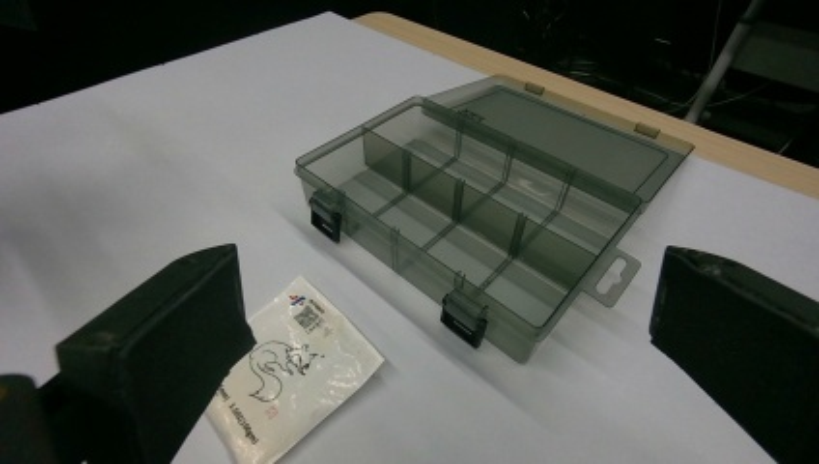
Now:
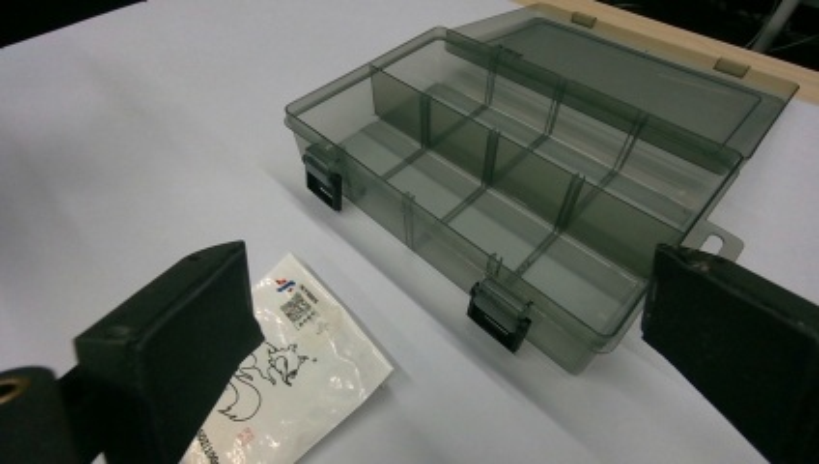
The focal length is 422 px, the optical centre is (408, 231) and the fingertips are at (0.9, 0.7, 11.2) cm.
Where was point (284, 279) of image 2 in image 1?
[296, 295]
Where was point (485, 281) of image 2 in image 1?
[453, 292]
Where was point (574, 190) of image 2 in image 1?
[520, 226]
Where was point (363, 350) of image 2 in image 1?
[360, 347]
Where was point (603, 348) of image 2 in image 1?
[538, 338]
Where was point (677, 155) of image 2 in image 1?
[599, 199]
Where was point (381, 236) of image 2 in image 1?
[372, 262]
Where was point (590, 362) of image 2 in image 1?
[533, 354]
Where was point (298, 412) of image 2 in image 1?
[311, 394]
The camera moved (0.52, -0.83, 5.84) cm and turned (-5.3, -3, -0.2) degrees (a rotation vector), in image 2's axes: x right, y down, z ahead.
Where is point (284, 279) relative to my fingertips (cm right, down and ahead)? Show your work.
Same point in image 1: (296, 295)
Lens distortion: small
Corrected for the turn = (296, 295) rotated by (5.3, 3, 0.2) degrees = (320, 255)
Disparity in x = 320 - 284 = 36 px
Pixels from centre = 320 - 408 = -88 px
Depth = (focal length × move right - pixels from centre × move ahead) / disparity = (422 × 0.52 - (-88) × 5.84) / 36 = (219.44 - (-513.92)) / 36 = 733.36 / 36 = 20.4 cm
Right of the camera = (x - centre x) × depth / focal length = (284 - 408) × 20.4 / 422 = -6.0 cm
Down from the camera = (y - centre y) × depth / focal length = (279 - 231) × 20.4 / 422 = 2.3 cm
Offset = (right, down, depth) - fingertips = (-6.0, 2.3, 20.4) - (0.9, 0.7, 11.2) = (-6.9, 1.6, 9.2) cm
Between the fingers? no
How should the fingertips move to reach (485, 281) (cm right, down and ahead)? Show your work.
Same point in image 1: (453, 292)
Lens distortion: small
Corrected for the turn = (453, 292) rotated by (5.3, 3, 0.2) degrees = (475, 253)
Disparity in y = 253 - 281 = -28 px
Pixels from centre = 253 - 231 = 22 px
Depth = (focal length × move down - pixels from centre × move ahead) / disparity = (422 × (-0.83) - 22 × 5.84) / (-28) = (-350.26 - 128.48) / (-28) = -478.74 / (-28) = 17.1 cm
Right of the camera = (x - centre x) × depth / focal length = (485 - 408) × 17.1 / 422 = 3.1 cm
Down from the camera = (y - centre y) × depth / focal length = (281 - 231) × 17.1 / 422 = 2.0 cm
Offset = (right, down, depth) - fingertips = (3.1, 2.0, 17.1) - (0.9, 0.7, 11.2) = (2.2, 1.3, 5.9) cm
Between the fingers? no
